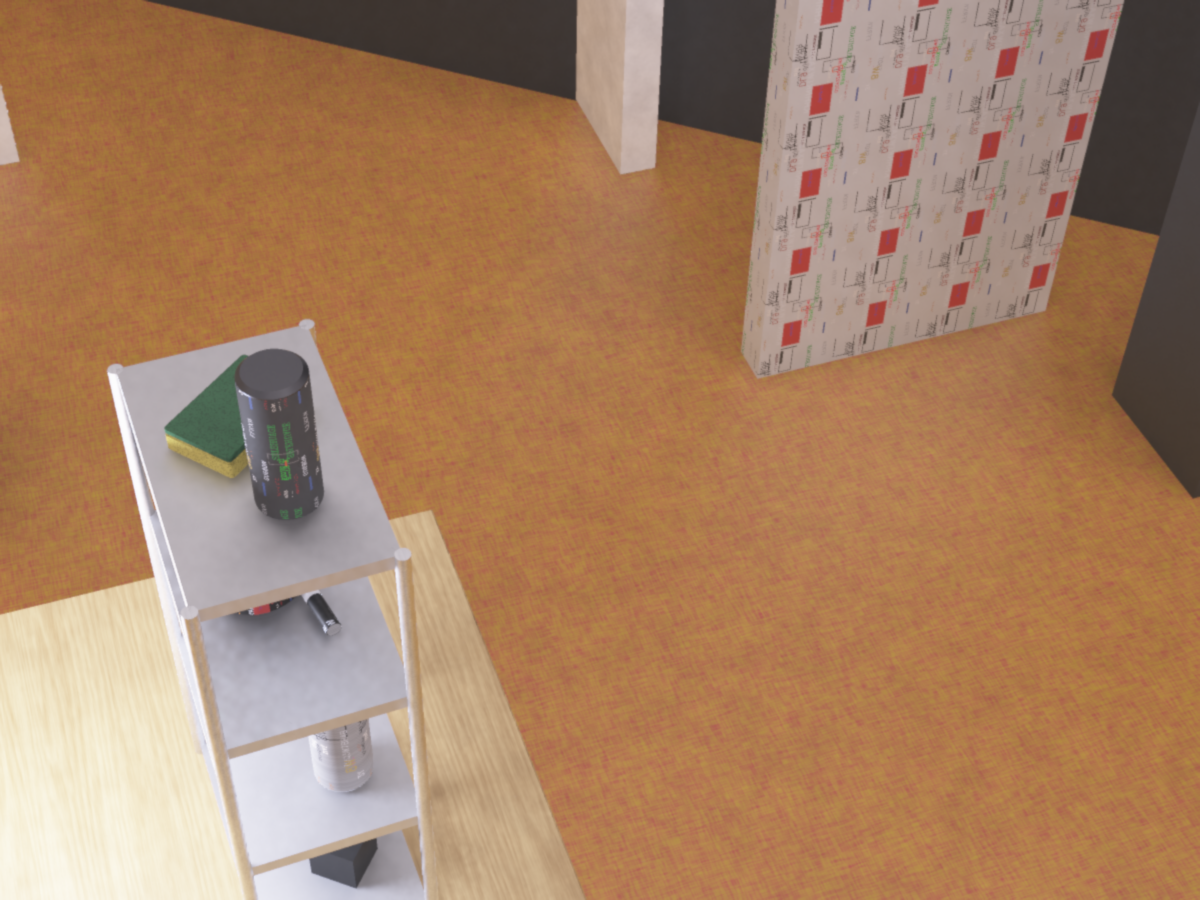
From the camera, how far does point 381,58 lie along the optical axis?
3.829 metres

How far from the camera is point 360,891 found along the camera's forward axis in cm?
177.2

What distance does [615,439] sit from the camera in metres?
3.072

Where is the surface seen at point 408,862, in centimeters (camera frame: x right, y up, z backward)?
(-18.5, -39.8, -179.5)

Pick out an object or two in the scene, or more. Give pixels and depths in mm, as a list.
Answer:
- battery (322,612): 1549 mm

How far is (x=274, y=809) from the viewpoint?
5.356 ft

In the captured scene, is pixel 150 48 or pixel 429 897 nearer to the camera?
pixel 429 897

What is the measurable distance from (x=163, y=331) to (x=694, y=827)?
133.2 cm

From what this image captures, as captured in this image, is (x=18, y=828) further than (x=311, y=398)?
Yes

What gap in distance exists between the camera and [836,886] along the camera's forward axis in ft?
8.175

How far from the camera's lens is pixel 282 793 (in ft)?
5.394

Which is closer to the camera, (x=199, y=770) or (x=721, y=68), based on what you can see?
(x=199, y=770)

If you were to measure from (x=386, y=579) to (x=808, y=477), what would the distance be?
3.679 feet

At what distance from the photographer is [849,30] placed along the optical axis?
271.7 centimetres

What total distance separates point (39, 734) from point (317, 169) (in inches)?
72.93

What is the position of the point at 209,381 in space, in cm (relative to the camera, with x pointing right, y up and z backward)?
(-31.7, 5.6, -151.2)

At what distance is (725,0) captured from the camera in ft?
11.346

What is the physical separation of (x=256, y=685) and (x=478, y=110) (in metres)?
2.362
